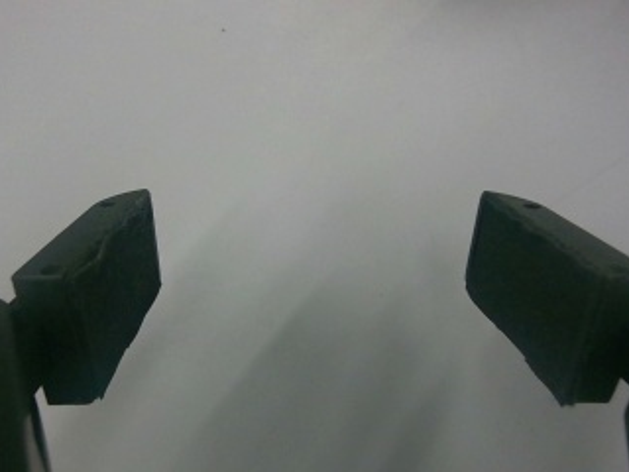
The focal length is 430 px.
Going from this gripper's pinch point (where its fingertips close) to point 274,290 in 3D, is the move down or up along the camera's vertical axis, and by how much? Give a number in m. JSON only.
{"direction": "down", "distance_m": 0.022}

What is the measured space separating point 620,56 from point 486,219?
0.124m

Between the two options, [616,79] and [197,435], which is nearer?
[197,435]

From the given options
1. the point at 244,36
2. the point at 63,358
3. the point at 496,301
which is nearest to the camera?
the point at 63,358

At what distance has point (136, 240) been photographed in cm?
9.1

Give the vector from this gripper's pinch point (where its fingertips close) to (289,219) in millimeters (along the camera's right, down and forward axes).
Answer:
(-7, -1, 43)

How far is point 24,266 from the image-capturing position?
69 mm

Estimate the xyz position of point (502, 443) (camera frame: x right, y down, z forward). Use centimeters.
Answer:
(4.6, 5.1, 10.7)

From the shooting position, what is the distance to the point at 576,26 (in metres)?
0.182

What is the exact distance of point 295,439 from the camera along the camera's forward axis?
0.113 meters

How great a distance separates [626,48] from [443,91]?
0.070m

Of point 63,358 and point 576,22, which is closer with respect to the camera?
point 63,358

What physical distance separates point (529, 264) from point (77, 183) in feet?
0.561

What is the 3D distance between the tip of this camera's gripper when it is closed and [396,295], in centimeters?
4.2

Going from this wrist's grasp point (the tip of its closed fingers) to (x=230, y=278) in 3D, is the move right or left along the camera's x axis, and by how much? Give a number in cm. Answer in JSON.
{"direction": "left", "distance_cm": 2.6}

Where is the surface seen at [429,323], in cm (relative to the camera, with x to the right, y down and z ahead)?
(3.3, 2.5, 12.5)

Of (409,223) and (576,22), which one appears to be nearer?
(409,223)

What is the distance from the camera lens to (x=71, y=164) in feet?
0.599

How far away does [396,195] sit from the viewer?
15.0cm

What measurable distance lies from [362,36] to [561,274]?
6.25 inches

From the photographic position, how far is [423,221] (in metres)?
0.143

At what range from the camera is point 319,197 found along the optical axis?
6.06 inches

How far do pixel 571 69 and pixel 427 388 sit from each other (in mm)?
136

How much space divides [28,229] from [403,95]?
0.162 metres

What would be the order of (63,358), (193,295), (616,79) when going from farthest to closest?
(616,79) > (193,295) > (63,358)

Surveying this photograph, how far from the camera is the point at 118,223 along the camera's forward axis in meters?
0.084

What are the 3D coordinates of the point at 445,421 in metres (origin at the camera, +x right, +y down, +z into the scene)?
(0.033, 0.048, 0.111)
